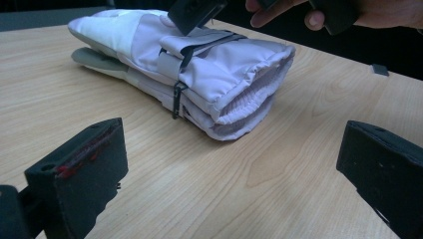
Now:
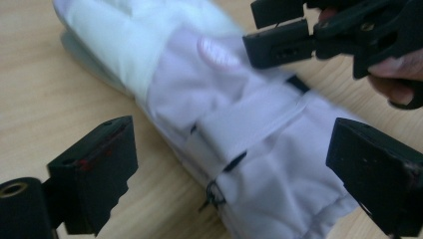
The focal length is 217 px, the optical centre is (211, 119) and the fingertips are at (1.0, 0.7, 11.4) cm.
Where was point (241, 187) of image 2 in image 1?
[194, 73]
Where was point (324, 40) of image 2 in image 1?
out of view
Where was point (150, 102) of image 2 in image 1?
[133, 53]
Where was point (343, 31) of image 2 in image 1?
out of view
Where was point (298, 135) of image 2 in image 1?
[230, 45]
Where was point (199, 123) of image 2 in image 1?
[162, 41]
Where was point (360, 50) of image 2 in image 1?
out of view
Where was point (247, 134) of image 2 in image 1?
[192, 39]
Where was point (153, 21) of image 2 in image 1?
[131, 15]
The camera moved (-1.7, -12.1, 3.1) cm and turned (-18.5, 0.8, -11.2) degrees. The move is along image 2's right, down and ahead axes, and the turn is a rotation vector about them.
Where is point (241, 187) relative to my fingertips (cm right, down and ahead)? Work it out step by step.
Match in image 1: (194, 73)
Lens distortion: small
With the camera's turn undone = (194, 73) rotated by (18.5, -0.8, 11.2) degrees = (206, -12)
Parallax in y = -12 - 187 = -199 px
Pixels from centre = -12 - 119 = -131 px
Depth = (focal length · move down - pixels from centre · move ahead) / parallax = (217 · (-12.1) - (-131) · 3.1) / (-199) = (-2625.7 - (-406.1)) / (-199) = -2219.6 / (-199) = 11.2 cm
Right of the camera = (x - centre x) · depth / focal length = (241 - 211) · 11.2 / 217 = 1.5 cm
Down from the camera = (y - centre y) · depth / focal length = (187 - 119) · 11.2 / 217 = 3.5 cm
Offset = (right, down, depth) - fingertips = (1.5, 3.5, 11.2) - (1.0, 0.7, 11.4) = (0.5, 2.8, -0.2) cm
Between the fingers? no
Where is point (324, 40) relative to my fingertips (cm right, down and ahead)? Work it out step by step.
Match in image 1: out of view, so can't triangulate
Depth by eye ≈ 12.1 cm
Right of the camera = (x - centre x) · depth / focal length = (324 - 211) · 12.1 / 217 = 6.3 cm
Down from the camera = (y - centre y) · depth / focal length = (40 - 119) · 12.1 / 217 = -4.4 cm
Offset = (right, down, depth) - fingertips = (6.3, -4.4, 12.1) - (1.0, 0.7, 11.4) = (5.3, -5.1, 0.7) cm
Between the fingers? no
